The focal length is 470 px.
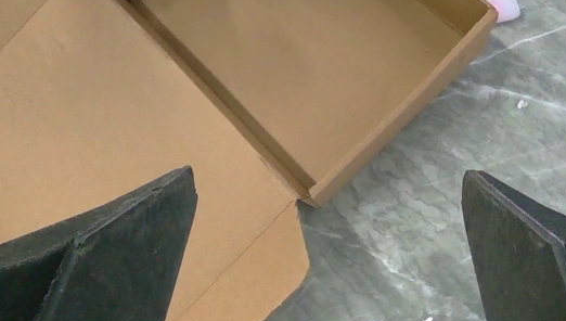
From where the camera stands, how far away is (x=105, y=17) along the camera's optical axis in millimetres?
364

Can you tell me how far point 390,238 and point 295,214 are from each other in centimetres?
9.0

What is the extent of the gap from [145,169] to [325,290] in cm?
15.2

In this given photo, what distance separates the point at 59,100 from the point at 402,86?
26.2cm

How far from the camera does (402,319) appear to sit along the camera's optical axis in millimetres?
327

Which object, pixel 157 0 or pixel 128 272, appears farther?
pixel 157 0

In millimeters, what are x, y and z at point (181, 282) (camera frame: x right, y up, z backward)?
(-65, -80, -330)

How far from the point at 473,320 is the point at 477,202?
233mm

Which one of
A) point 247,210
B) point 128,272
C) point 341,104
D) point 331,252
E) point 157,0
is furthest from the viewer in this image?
point 157,0

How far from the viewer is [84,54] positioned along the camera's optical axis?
36.8 centimetres

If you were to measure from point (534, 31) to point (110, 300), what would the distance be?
1.319ft

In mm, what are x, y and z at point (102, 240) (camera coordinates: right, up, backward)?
(-36, -16, -101)

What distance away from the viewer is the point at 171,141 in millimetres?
342

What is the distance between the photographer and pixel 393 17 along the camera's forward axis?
382 mm

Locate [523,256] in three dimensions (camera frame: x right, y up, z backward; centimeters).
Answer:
(5.0, -2.0, -9.5)

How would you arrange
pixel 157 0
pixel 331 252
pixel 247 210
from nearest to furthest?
pixel 247 210
pixel 331 252
pixel 157 0

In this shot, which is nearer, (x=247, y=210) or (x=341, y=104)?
(x=247, y=210)

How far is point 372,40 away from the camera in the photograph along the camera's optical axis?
1.256ft

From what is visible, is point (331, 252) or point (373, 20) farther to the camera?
point (373, 20)

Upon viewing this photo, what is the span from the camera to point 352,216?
1.155ft

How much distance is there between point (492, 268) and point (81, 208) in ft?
1.026

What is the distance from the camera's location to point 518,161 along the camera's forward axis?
13.77 inches

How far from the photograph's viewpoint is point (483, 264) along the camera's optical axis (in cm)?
12.3
